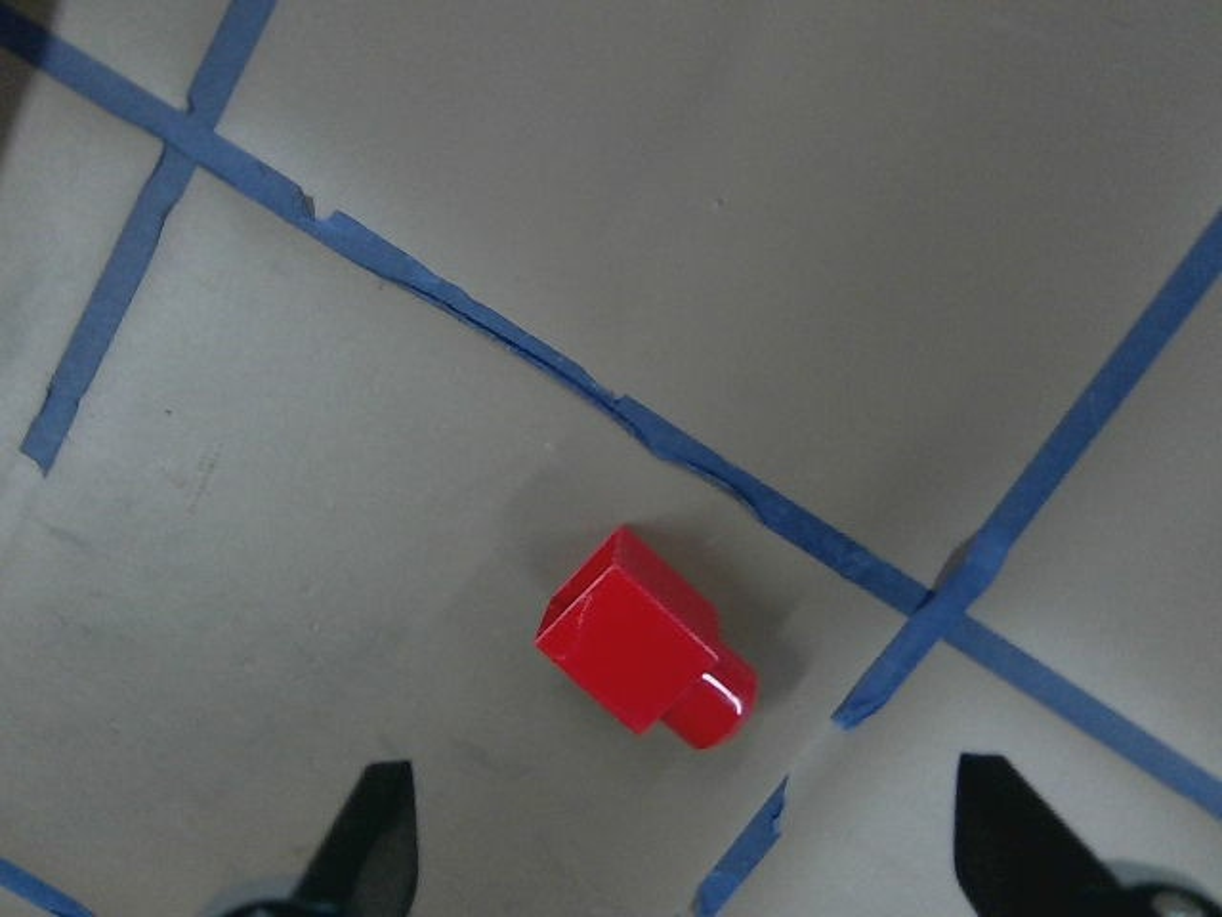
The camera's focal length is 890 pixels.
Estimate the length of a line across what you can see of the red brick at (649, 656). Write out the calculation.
True size: about 4.1 cm
Edges: (602, 707), (705, 598)
Apparent size = sqrt((705 - 602)^2 + (707 - 598)^2) = 150 px
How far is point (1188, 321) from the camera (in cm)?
21.8
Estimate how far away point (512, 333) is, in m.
0.232
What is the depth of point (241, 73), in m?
0.220
